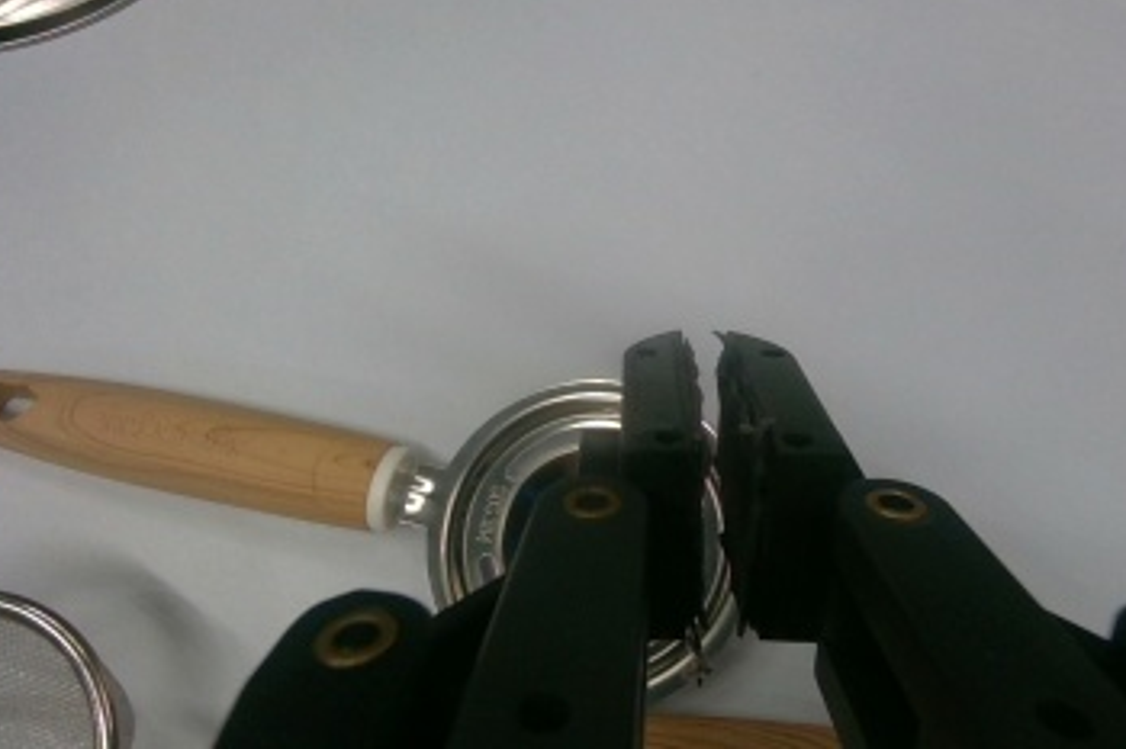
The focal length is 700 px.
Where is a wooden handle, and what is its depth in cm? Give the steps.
Pixel: (210, 451)
Edge pixels: (158, 486), (176, 398)
Size in the image = √((176 - 158)² + (486 - 398)²) = 90 px
Actual size ≈ 2.1 cm
Depth = focal length · actual size / size in the image = 700 · 2.1 / 90 = 16.3 cm
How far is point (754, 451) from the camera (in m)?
0.086
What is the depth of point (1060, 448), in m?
0.180
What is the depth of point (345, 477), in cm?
15.6
